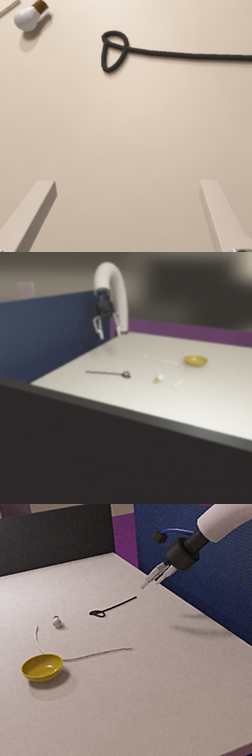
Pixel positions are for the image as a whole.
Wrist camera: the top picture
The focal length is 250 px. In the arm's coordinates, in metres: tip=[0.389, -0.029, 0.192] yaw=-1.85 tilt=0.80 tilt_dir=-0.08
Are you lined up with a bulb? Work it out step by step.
Bulb: pixel (30, 16)
Spot straight below the gripper: (162, 203)
Error right in the picture ≈ -0.164 m
Error up in the picture ≈ 0.227 m
Picture right, in the arm's axes = (cos(yaw), sin(yaw)) = (cos(-1.85), sin(-1.85)) = (-0.276, -0.961)
Picture up, in the arm's axes = (-sin(yaw), cos(yaw)) = (0.961, -0.276)
Move = error right × picture right + error up × picture up = -0.164 × (-0.276, -0.961) + 0.227 × (0.961, -0.276) = (0.263, 0.095) m
Target = tip + move = (0.389, -0.029) + (0.263, 0.095) = (0.652, 0.066) m
Distance to move = √(0.263² + 0.095²) = 0.280 m
Lined up (within 0.02 m)? 0.280 ≥ 0.02, so no
